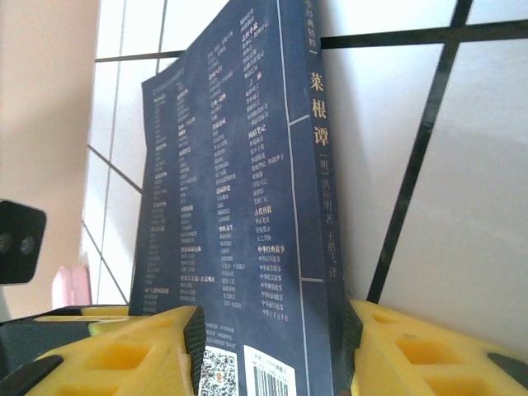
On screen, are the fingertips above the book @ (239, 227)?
no
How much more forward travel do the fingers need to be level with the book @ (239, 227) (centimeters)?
4.5 centimeters
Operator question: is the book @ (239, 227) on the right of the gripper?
no
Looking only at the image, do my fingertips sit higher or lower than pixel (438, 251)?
lower
